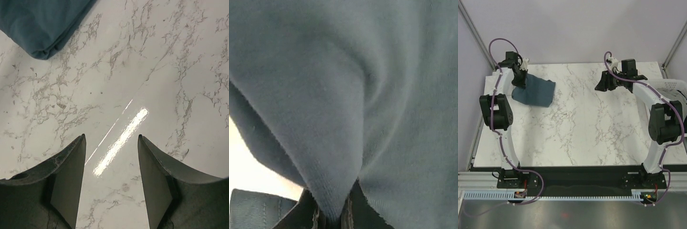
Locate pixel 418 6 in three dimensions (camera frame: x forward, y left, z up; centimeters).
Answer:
(15.4, -3.3, 4.7)

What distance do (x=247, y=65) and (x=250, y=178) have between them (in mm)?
143

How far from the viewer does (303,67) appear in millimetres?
117

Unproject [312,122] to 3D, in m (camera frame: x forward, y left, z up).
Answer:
(0.110, 0.010, -0.003)

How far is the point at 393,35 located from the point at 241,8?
64 millimetres

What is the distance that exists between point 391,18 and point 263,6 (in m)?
0.055

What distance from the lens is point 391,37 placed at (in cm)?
14.5

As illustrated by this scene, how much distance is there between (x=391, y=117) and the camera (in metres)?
0.155

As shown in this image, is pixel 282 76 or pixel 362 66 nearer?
pixel 282 76

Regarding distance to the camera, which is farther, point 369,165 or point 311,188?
point 369,165

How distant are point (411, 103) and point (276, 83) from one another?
7.5cm

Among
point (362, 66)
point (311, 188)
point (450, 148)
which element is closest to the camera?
point (311, 188)

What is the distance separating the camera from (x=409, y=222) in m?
0.179

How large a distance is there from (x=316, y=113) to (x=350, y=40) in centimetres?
3.3

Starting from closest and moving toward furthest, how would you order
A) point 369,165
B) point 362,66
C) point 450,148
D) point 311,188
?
point 311,188
point 362,66
point 369,165
point 450,148

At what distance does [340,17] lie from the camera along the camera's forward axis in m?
0.124

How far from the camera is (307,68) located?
117mm

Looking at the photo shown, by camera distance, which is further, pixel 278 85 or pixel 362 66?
pixel 362 66

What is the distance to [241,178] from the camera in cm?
23.9

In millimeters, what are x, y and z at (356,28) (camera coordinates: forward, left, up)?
(129, -5, 32)

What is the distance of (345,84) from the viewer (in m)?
0.123

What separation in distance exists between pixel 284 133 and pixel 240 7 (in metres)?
0.043

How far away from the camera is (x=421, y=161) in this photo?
17.4 centimetres
